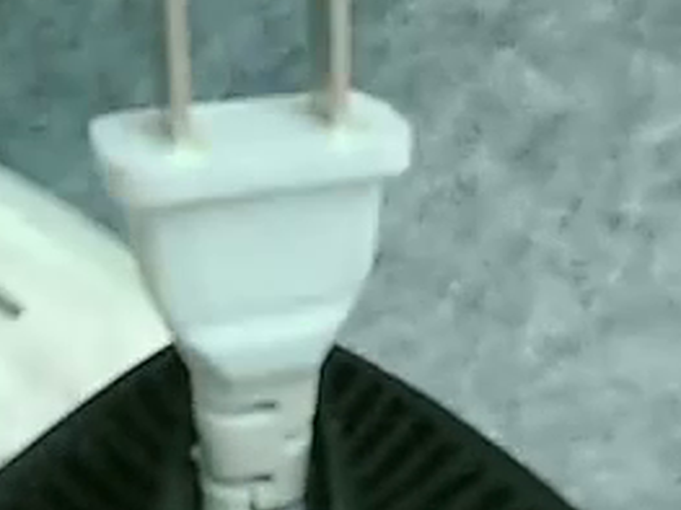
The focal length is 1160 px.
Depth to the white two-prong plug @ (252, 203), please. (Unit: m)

Roughly 0.098 m from the viewpoint.

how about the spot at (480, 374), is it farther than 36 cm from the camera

Nope.

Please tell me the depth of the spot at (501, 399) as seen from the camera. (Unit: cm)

Looks like 15.3 cm.

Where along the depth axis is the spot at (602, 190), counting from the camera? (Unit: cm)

That's 14.8 cm.

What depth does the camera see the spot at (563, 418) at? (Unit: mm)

I'd say 154 mm.

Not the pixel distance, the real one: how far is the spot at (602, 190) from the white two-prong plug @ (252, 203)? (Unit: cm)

approx 6.5 cm

